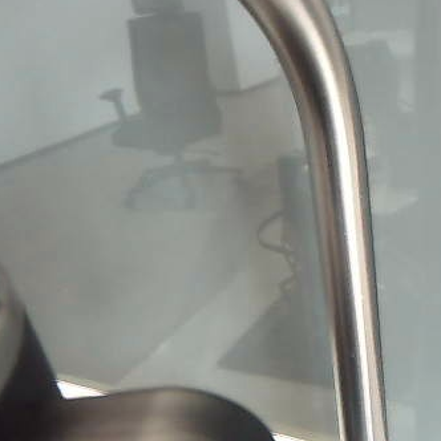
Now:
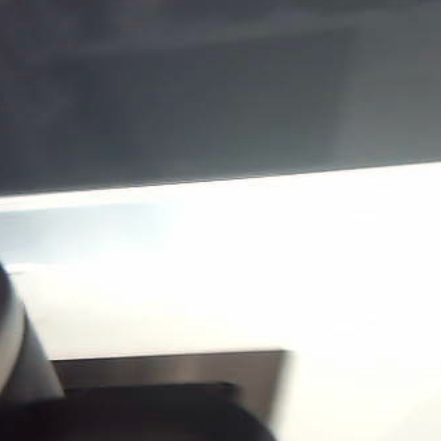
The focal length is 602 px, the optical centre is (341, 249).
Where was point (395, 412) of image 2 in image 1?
out of view
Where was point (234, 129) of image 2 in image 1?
out of view
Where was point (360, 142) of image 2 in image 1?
out of view
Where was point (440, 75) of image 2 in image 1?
out of view
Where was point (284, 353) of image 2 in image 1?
out of view
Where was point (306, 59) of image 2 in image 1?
out of view
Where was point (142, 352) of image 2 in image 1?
out of view
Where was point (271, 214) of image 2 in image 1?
out of view
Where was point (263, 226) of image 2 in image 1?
out of view
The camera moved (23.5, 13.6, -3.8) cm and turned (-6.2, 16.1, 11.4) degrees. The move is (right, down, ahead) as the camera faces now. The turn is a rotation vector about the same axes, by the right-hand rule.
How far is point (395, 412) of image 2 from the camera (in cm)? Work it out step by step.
Same point in image 1: out of view, so can't triangulate
Depth ~ 30.5 cm
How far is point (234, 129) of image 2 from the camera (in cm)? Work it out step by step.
Same point in image 1: out of view, so can't triangulate
Depth ~ 41.0 cm
